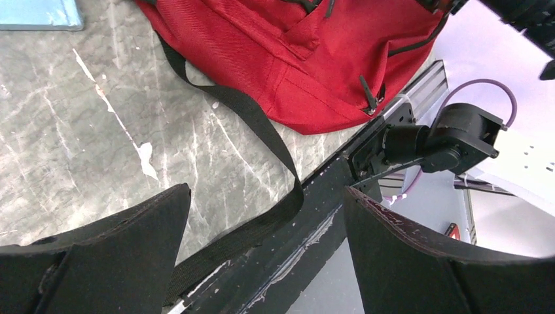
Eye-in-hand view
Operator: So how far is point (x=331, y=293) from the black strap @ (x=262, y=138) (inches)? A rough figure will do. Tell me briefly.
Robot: 11 inches or so.
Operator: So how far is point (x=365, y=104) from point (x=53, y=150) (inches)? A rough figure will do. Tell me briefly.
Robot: 13 inches or so.
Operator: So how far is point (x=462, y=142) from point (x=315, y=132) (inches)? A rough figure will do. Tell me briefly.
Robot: 7 inches or so.
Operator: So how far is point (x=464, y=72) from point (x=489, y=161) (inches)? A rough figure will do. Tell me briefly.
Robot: 13 inches or so.
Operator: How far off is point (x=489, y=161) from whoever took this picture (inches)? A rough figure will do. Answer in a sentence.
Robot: I'd estimate 14 inches.
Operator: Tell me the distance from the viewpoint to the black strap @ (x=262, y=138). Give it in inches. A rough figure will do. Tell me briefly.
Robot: Approximately 10 inches.
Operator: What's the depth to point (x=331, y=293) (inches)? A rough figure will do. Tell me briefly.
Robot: Depth: 16 inches.
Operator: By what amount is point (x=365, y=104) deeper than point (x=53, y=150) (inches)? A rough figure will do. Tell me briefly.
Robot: About 6 inches further away.
